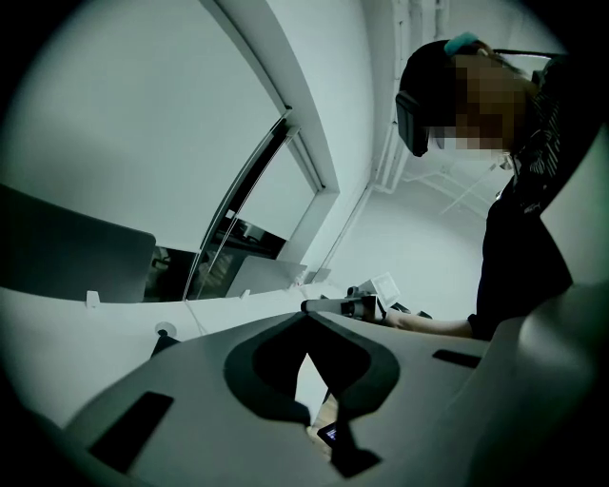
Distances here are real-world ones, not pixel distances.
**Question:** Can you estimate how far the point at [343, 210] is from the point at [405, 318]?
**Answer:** The distance is about 1.70 metres.

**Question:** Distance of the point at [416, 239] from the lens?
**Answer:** 2.14 metres, roughly.

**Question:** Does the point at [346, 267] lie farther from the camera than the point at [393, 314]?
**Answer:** Yep

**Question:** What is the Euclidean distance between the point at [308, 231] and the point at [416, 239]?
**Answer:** ~2.06 metres

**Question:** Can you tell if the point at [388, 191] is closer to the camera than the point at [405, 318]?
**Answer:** Nope

